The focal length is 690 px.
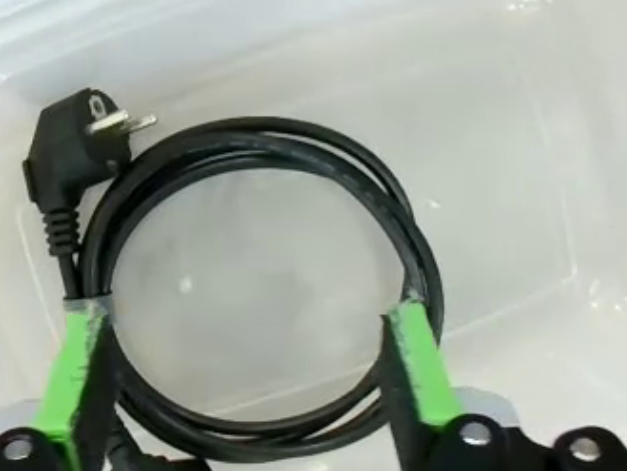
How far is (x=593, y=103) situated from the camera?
0.297 m

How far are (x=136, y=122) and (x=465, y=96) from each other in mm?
146

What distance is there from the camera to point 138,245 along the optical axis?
290 mm

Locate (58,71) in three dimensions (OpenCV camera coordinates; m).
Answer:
(-0.088, -0.057, 0.225)

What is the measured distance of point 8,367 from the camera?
0.923ft

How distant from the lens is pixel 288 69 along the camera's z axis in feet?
0.945

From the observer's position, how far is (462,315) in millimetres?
313

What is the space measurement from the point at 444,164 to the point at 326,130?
62mm

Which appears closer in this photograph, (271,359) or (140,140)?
(140,140)

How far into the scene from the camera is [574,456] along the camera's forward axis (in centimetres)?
10.4

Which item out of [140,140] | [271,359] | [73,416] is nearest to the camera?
[73,416]

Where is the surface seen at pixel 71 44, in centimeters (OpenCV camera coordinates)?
(-7.8, -6.2, 20.9)

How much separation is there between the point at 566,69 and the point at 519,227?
0.077 metres

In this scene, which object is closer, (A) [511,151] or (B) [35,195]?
(B) [35,195]

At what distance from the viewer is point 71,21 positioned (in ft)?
0.638

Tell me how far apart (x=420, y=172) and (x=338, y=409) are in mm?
109

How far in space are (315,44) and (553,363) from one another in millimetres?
181

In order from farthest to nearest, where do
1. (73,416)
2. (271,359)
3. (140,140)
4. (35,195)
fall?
1. (271,359)
2. (140,140)
3. (35,195)
4. (73,416)

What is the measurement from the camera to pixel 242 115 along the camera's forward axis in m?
0.289

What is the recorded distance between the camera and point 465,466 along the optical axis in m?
0.102

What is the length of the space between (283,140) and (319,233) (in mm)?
49

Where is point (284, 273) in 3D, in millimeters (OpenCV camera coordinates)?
(-12, 17, 300)

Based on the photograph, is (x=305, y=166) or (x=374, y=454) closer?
(x=305, y=166)
